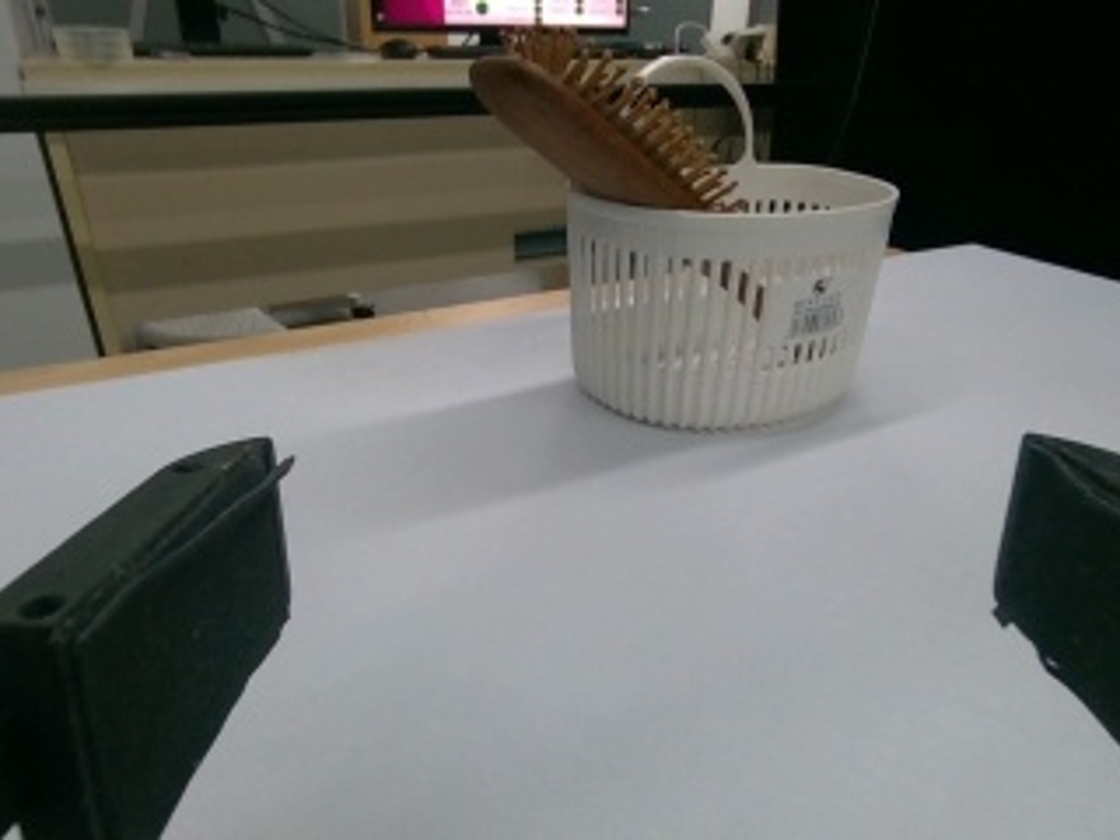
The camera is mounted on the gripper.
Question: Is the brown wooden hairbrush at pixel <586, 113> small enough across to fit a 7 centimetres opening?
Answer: yes

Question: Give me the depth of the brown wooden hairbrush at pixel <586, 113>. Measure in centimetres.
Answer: 27.4 centimetres

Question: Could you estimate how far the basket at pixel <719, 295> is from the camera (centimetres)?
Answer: 31.5 centimetres

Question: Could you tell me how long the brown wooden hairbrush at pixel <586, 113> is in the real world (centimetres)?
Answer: 9.4 centimetres

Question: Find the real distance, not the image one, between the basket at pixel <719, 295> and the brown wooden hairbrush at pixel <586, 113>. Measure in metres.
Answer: 0.092 metres

